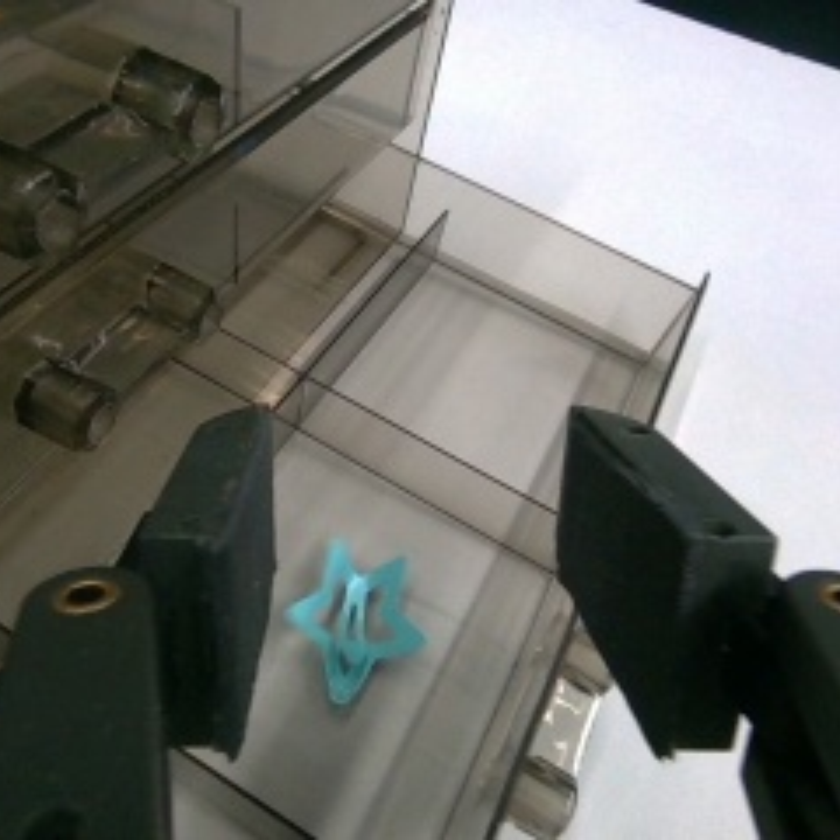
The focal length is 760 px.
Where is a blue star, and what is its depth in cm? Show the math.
Location: (351, 656)
Opposite edges: (329, 555), (384, 660)
Size in pixels = √((384 - 329)² + (660 - 555)²) = 119 px
True size ≈ 2.3 cm
Distance from the camera = focal length · true size / size in pixels = 760 · 2.3 / 119 = 14.7 cm
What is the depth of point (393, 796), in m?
0.13
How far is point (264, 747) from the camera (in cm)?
12.9
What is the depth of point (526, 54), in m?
0.30
